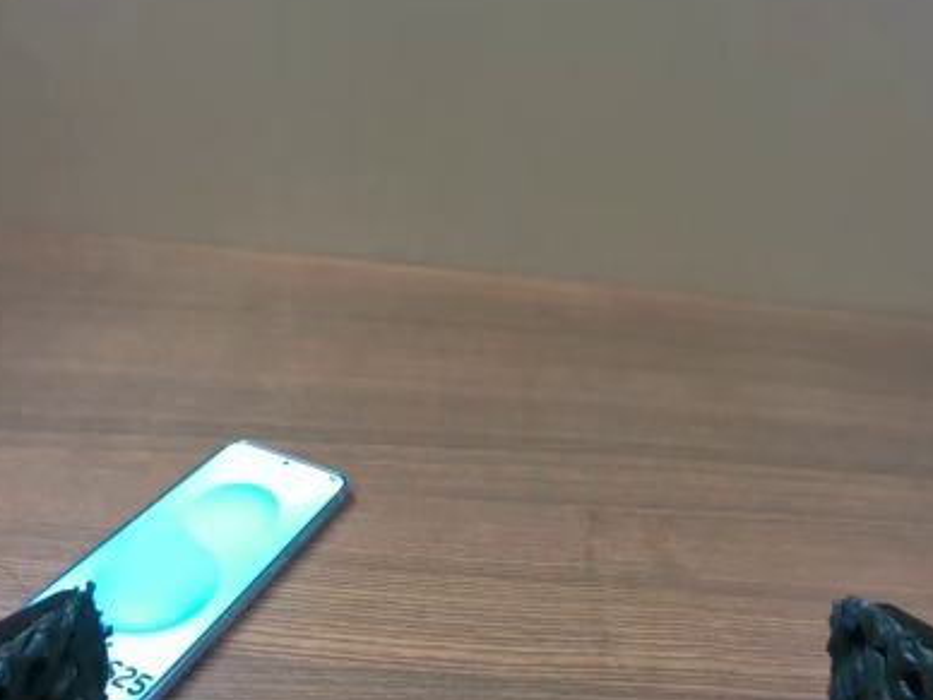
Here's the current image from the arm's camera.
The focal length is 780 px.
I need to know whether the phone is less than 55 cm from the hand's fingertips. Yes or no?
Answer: Yes
